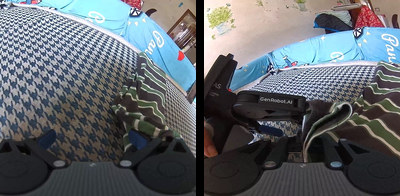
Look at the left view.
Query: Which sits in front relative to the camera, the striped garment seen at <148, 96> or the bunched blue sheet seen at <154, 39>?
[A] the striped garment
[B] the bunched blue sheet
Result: [A]
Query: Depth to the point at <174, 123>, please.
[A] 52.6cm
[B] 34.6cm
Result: [B]
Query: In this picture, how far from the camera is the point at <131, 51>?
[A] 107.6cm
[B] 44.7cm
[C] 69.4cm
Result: [B]
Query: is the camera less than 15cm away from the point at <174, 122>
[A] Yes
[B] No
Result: [B]
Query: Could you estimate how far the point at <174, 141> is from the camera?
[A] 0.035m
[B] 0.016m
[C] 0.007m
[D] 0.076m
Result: [D]
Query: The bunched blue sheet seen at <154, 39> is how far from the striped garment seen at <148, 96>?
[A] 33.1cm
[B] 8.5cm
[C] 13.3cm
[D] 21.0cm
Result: [A]
